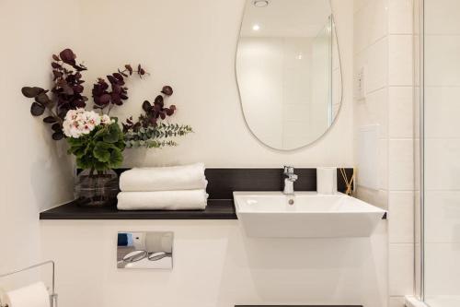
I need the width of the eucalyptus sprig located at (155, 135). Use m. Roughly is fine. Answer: 0.1 m.
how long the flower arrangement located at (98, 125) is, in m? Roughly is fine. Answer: 0.7 m.
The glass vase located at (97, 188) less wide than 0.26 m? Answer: Yes.
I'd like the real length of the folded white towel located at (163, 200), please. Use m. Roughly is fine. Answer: 0.4 m.
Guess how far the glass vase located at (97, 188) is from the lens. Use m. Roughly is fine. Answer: 2.2 m.
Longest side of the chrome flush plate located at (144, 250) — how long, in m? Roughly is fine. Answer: 0.2 m.
